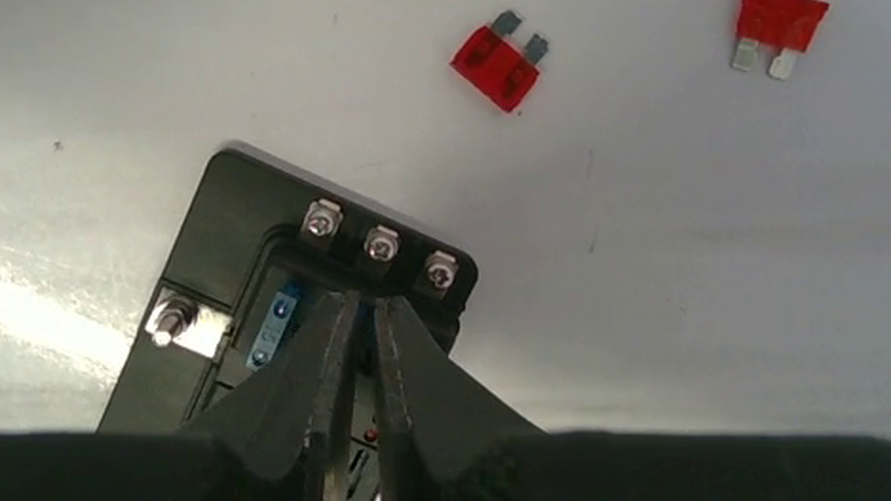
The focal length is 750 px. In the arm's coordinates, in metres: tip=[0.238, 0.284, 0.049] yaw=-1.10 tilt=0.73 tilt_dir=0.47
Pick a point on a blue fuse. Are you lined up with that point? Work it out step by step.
Blue fuse: at (285, 300)
Going straight down, the gripper lands at: (354, 282)
Offset right in the picture ≈ -0.015 m
Offset up in the picture ≈ -0.003 m
Picture right, in the arm's axes = (cos(yaw), sin(yaw)) = (cos(-1.10), sin(-1.10)) = (0.454, -0.891)
Picture up, in the arm's axes = (-sin(yaw), cos(yaw)) = (0.891, 0.454)
Move = offset right × picture right + offset up × picture up = -0.015 × (0.454, -0.891) + (-0.003) × (0.891, 0.454) = (-0.009, 0.012) m
Target = tip + move = (0.238, 0.284) + (-0.009, 0.012) = (0.229, 0.296) m
Distance to move = √((-0.009)² + 0.012²) = 0.015 m
Lined up (within 0.02 m)? 0.015 < 0.02, so yes
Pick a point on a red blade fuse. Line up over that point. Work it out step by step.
Red blade fuse: at (779, 21)
Going straight down, the gripper lands at: (354, 282)
Offset right in the picture ≈ 0.101 m
Offset up in the picture ≈ 0.060 m
Picture right, in the arm's axes = (cos(yaw), sin(yaw)) = (cos(-1.10), sin(-1.10)) = (0.454, -0.891)
Picture up, in the arm's axes = (-sin(yaw), cos(yaw)) = (0.891, 0.454)
Move = offset right × picture right + offset up × picture up = 0.101 × (0.454, -0.891) + 0.060 × (0.891, 0.454) = (0.099, -0.063) m
Target = tip + move = (0.238, 0.284) + (0.099, -0.063) = (0.337, 0.221) m
Distance to move = √(0.099² + (-0.063)²) = 0.117 m
Lined up before the move (within 0.02 m)? 0.117 ≥ 0.02, so no
